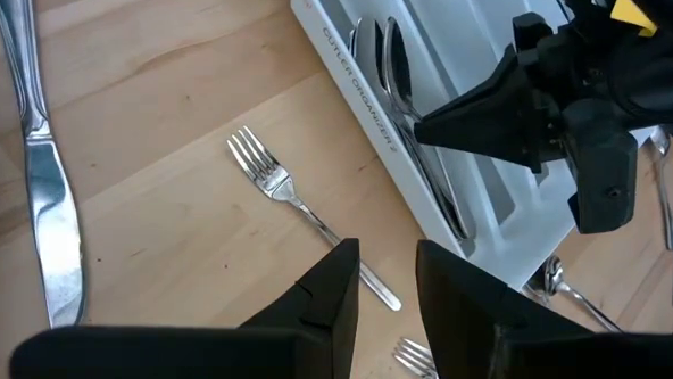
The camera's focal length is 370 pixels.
nearer the camera, the surface at [395, 68] or the surface at [607, 109] ... The surface at [607, 109].
nearer the camera, the surface at [528, 220] or the surface at [582, 50] ... The surface at [582, 50].
nearer the camera, the surface at [640, 280] or the surface at [13, 140] ... The surface at [13, 140].
distance the surface at [528, 220] to the surface at [607, 109] ... 0.173 meters.
the surface at [248, 297] distance to camera ... 0.233 meters.
